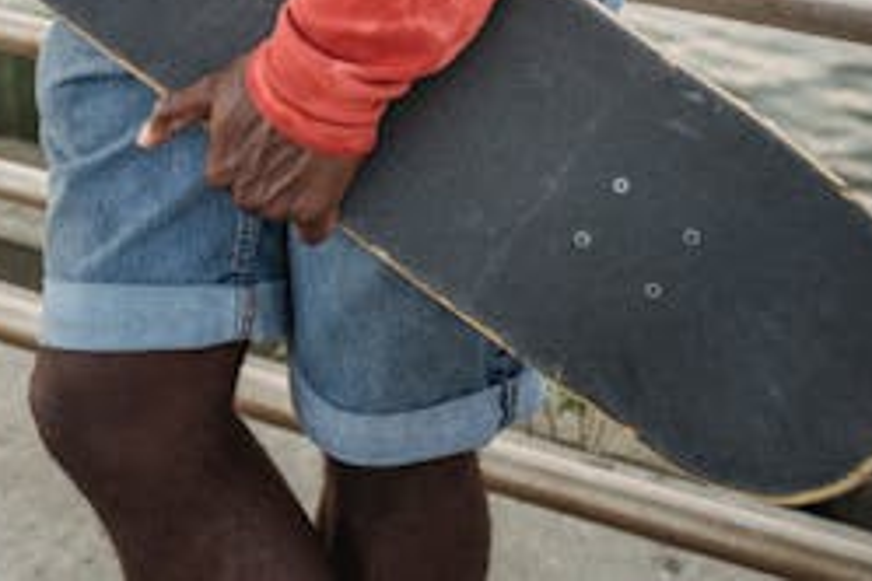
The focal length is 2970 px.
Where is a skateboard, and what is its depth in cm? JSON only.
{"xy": [481, 141], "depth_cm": 185.0}
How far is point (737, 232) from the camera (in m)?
1.829
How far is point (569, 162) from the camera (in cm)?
184.5
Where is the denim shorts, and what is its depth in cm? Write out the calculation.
Pixel: (264, 271)
Endpoints: (54, 194), (537, 376)
Span in pixels = sqrt((537 - 54)^2 + (376 - 194)^2) = 516 px
Physical span ≈ 33.0 cm
Depth = focal length * physical span / span in pixels = 2970 * 33.0 / 516 = 189.9 cm
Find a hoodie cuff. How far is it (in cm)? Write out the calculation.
Pixel: (316, 96)
Endpoints: (253, 54), (376, 138)
Span in pixels = sqrt((376 - 253)^2 + (138 - 54)^2) = 149 px
Physical span ≈ 8.8 cm
Depth = focal length * physical span / span in pixels = 2970 * 8.8 / 149 = 175.4 cm
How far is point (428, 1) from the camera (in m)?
1.722
